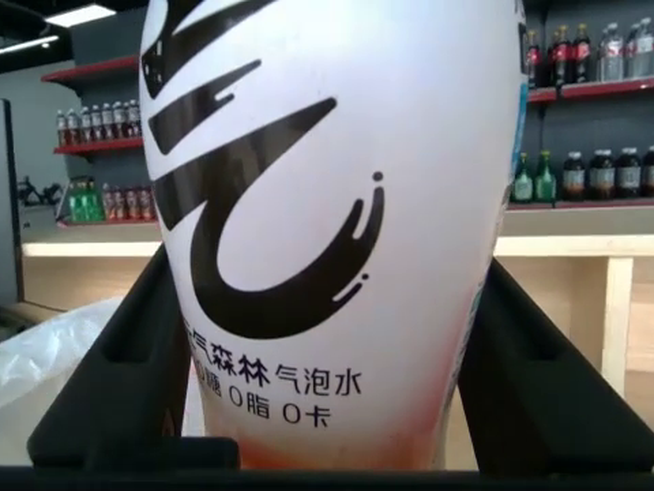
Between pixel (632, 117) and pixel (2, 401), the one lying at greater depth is pixel (632, 117).
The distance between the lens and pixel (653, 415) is 45.5 centimetres.
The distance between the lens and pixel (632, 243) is 43.4 centimetres.
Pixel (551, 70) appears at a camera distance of 173.0 centimetres.
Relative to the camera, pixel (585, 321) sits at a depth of 51.8 centimetres.
